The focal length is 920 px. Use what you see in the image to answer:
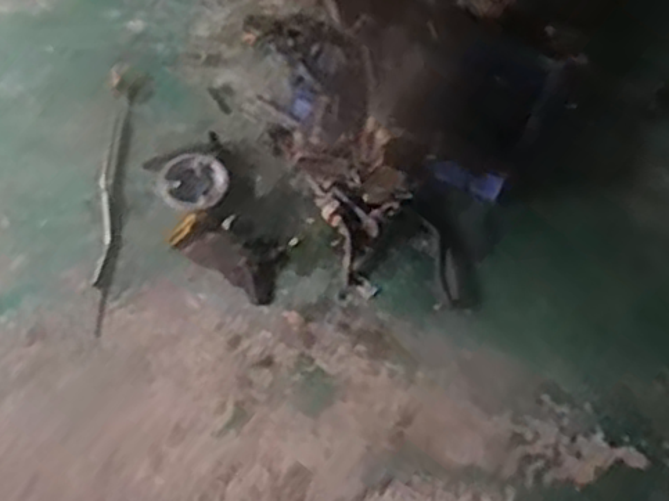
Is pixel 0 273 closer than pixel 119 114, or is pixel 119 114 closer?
pixel 0 273

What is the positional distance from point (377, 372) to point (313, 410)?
128mm

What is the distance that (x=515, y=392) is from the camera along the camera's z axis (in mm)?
1464

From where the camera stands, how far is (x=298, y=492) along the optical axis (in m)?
1.351

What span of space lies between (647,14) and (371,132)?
2.422 feet

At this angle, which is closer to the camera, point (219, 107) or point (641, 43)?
point (219, 107)

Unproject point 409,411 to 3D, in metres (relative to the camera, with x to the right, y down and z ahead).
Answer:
(0.116, 0.250, 1.433)

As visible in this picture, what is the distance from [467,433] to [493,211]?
403 millimetres

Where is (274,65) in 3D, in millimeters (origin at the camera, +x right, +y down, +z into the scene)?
(-114, -354, 1758)

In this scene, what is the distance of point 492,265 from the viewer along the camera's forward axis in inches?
63.02

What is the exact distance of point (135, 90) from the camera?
1.694 m

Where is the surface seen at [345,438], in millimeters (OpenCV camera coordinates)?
(17, 284, 1396)

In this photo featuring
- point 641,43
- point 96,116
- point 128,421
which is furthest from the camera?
point 641,43

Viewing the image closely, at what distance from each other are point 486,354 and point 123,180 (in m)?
0.687

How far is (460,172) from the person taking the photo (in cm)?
156.5

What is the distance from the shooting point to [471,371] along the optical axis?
147.6 cm

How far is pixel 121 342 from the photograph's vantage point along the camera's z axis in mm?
1451

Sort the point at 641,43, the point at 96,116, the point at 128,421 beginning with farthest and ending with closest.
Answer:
the point at 641,43 > the point at 96,116 > the point at 128,421

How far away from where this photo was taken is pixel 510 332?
1.566 meters

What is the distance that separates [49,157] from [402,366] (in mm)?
714

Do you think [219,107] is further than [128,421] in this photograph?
Yes

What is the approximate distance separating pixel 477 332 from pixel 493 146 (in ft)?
1.078

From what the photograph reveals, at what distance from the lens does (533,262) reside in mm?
1579
